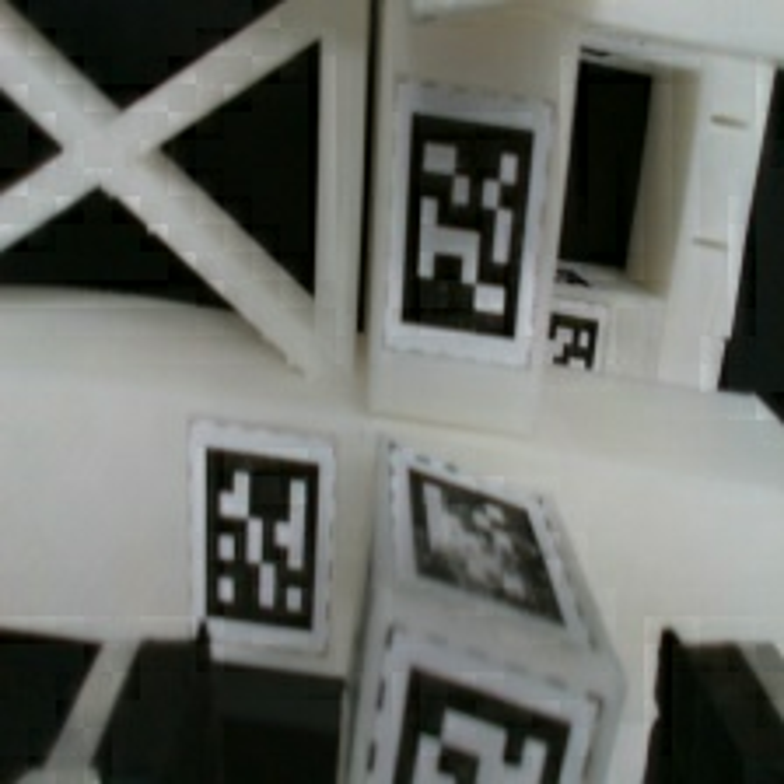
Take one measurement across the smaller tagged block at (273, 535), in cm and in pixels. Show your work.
Real size ≈ 2.5 cm
Edge pixels: (192, 531), (329, 539)
Apparent size = √((329 - 192)² + (539 - 531)²) = 137 px
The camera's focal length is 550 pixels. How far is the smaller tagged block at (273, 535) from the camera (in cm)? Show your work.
Distance from the camera = focal length × real size / apparent size = 550 × 2.5 / 137 = 10.0 cm
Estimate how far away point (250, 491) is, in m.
0.100
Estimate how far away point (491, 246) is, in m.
0.094
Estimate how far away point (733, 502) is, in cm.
10.3
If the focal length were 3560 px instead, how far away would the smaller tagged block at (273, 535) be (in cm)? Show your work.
Distance from the camera = focal length × real size / apparent size = 3560 × 2.5 / 137 = 65.0 cm
